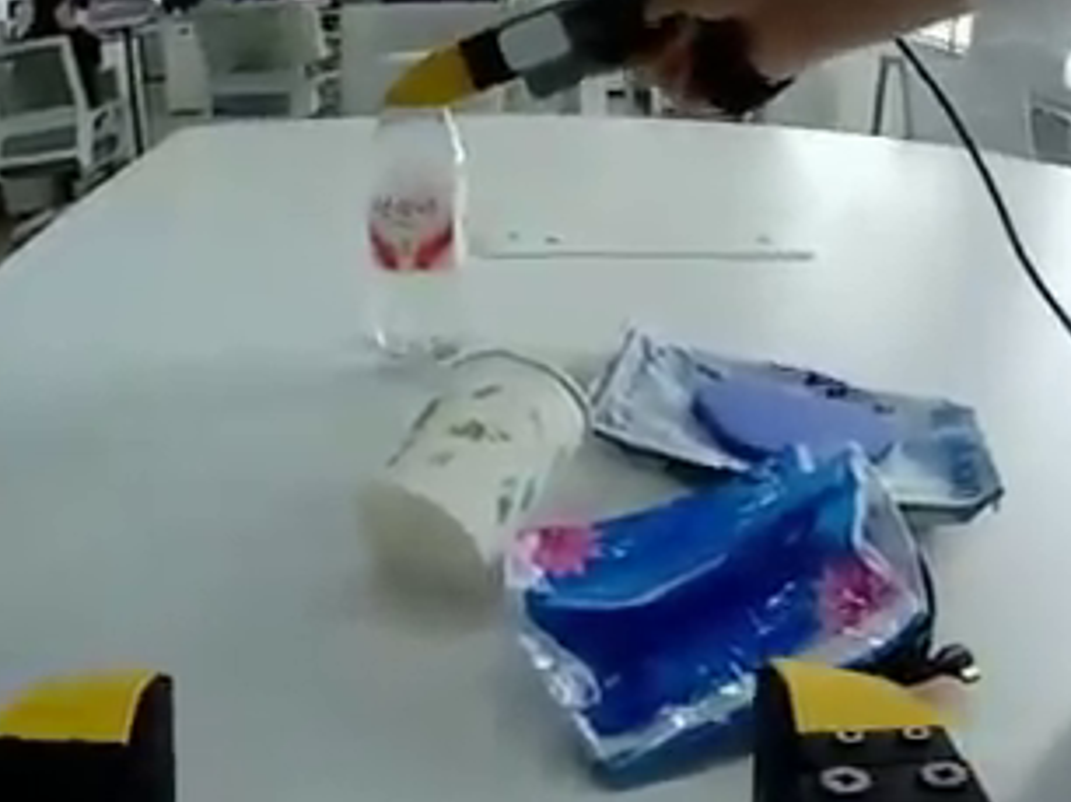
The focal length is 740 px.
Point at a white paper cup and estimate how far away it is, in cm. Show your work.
Position in the image: (453, 499)
Edges: (408, 431), (531, 506)
Size in pixels = √((531 - 408)² + (506 - 431)²) = 144 px
Real size ≈ 5.3 cm
Depth = focal length · real size / size in pixels = 740 · 5.3 / 144 = 27.2 cm
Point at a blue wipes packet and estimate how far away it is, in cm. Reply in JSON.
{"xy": [656, 614], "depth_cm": 22.8}
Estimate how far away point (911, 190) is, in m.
0.82
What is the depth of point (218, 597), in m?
0.27
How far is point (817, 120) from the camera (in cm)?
320.8
